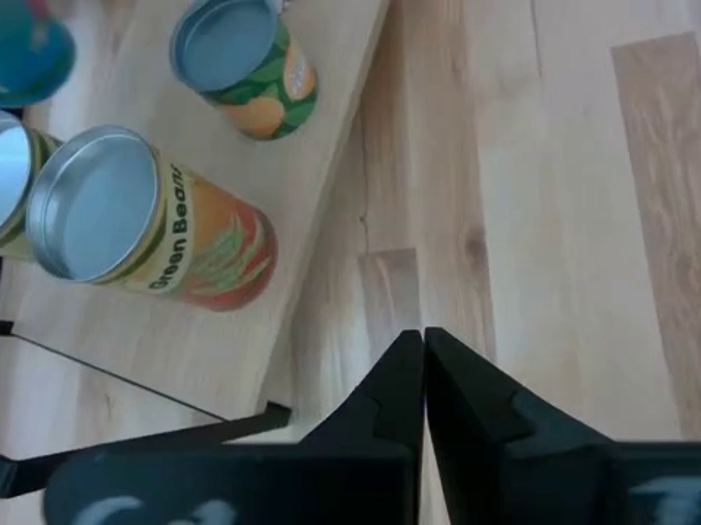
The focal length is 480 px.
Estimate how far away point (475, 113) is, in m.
0.308
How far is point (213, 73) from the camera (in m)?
0.246
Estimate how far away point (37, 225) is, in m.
0.196
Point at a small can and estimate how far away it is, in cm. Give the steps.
Pixel: (136, 228)
Endpoints: (140, 290), (167, 157)
Size in pixels = √((167 - 140)² + (290 - 157)²) = 136 px
Physical size ≈ 5.7 cm
Distance from the camera = focal length · physical size / size in pixels = 480 · 5.7 / 136 = 20.1 cm
